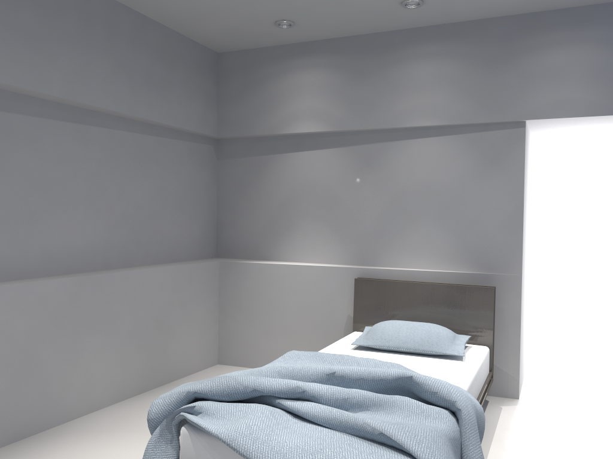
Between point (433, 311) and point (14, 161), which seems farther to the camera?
point (433, 311)

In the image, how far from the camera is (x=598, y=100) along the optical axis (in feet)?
11.7

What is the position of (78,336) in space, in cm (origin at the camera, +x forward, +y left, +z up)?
(335, 144, -68)

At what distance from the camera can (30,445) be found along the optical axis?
117 inches

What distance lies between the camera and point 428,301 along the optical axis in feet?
12.7

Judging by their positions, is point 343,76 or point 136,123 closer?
point 136,123

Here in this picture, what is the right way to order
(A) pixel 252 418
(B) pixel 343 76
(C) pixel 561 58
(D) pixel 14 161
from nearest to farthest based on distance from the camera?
1. (A) pixel 252 418
2. (D) pixel 14 161
3. (C) pixel 561 58
4. (B) pixel 343 76

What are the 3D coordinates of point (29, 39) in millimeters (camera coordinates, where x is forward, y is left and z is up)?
(3006, 1568, 1076)

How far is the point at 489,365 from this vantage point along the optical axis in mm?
3679

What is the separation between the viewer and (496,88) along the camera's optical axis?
382 cm

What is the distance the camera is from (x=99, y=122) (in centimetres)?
365

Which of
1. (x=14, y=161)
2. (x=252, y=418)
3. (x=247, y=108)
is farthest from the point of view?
(x=247, y=108)

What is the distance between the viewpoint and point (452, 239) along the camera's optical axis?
4.01 meters

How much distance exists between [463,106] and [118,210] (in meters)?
2.63

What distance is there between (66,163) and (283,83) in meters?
1.91

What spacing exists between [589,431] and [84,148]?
369 centimetres

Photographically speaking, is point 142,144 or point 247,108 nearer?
point 142,144

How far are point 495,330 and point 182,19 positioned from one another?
3.25m

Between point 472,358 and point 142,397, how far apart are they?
89.3 inches

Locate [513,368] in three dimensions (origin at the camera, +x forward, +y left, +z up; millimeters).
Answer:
(3831, -1497, -1004)

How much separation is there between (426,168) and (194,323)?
7.29ft

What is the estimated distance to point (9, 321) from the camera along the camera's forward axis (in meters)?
2.95

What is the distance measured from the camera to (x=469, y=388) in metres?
2.83
